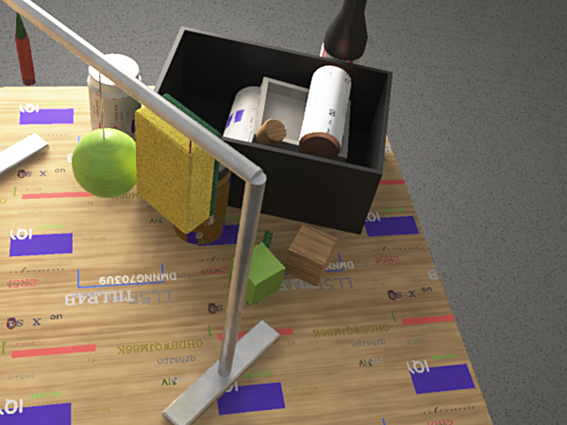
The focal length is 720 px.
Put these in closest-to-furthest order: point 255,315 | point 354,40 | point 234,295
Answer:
point 234,295 < point 255,315 < point 354,40

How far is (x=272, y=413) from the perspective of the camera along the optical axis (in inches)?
31.01

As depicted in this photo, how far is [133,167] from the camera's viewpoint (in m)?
0.69

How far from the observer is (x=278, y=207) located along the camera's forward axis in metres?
0.95

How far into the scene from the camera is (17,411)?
750 mm

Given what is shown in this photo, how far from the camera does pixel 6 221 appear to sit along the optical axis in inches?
35.36

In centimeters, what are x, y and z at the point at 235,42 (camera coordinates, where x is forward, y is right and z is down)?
(100.1, -6.7, -23.5)

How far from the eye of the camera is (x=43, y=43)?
2.05 metres

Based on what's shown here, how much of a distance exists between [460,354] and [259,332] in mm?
244

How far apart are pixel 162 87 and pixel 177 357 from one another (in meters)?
0.35

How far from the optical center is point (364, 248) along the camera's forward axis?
37.45 inches

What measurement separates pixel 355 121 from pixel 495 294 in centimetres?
82.0

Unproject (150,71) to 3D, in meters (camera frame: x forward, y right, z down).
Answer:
(2.043, -0.376, -0.400)

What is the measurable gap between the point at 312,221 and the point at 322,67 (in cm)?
22.1

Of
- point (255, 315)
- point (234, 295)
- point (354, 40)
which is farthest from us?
point (354, 40)

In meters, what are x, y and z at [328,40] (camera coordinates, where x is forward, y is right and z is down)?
(1.003, 0.063, -0.239)

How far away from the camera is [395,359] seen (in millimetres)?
852

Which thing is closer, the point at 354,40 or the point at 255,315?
the point at 255,315

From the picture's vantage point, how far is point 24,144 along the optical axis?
96.7 centimetres

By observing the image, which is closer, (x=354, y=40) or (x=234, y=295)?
(x=234, y=295)

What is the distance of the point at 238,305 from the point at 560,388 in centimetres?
113.8

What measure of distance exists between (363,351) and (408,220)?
0.22 metres
